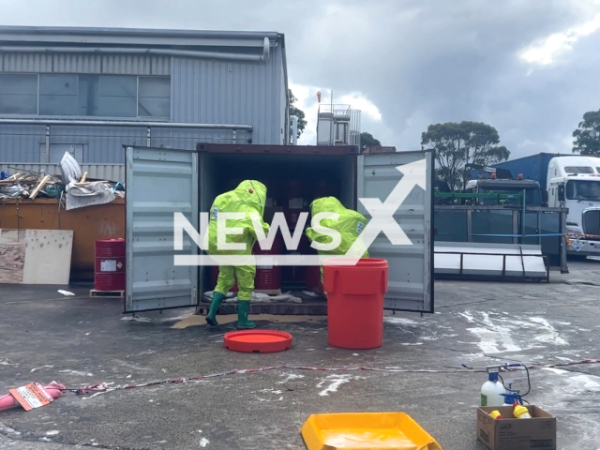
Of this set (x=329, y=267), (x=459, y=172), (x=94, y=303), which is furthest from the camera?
(x=459, y=172)

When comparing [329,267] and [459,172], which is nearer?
[329,267]

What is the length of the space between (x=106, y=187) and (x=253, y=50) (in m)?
6.03

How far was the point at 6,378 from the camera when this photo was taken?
572 cm

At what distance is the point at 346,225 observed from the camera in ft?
26.6

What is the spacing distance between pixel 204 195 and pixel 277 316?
84.1 inches

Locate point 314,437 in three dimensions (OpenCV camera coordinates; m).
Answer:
(0.09, 1.34, 4.03)

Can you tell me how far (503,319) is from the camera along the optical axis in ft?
30.9

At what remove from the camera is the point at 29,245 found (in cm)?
1252

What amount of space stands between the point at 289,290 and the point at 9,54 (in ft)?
38.1

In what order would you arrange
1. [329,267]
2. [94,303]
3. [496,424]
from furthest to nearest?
[94,303]
[329,267]
[496,424]

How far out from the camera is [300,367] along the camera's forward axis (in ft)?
20.1

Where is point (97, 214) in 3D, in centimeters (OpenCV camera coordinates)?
(-407, -22, 1291)

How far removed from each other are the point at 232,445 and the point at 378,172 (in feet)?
17.1

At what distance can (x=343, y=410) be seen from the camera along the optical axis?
4.88 m

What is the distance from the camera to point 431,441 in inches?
154

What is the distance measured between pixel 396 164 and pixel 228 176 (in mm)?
3970

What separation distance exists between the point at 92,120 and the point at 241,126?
4.02 m

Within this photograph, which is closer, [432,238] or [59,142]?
[432,238]

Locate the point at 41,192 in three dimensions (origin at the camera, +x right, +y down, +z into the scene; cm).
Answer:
(-534, -67, 1324)

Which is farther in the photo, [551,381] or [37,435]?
[551,381]

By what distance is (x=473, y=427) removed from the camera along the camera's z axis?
455 centimetres

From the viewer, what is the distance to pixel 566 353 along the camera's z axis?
7004 mm
